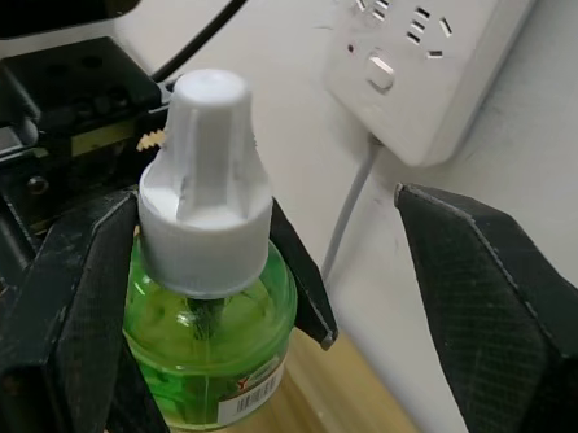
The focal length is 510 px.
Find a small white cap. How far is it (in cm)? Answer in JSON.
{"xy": [205, 188], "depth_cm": 10.0}
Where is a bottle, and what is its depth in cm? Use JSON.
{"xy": [210, 301], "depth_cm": 11.0}
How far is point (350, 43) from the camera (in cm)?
28.1
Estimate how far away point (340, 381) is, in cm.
35.5
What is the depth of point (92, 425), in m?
0.069
